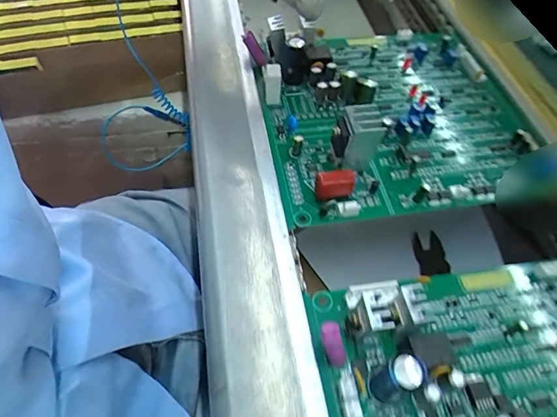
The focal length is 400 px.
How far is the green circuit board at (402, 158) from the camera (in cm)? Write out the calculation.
Edges: (264, 122), (526, 124)
True span ≈ 18.7 cm
Apparent span = √((526 - 264)² + (124 - 122)²) = 262 px
Depth = focal length × true span / apparent span = 400 × 18.7 / 262 = 28.5 cm
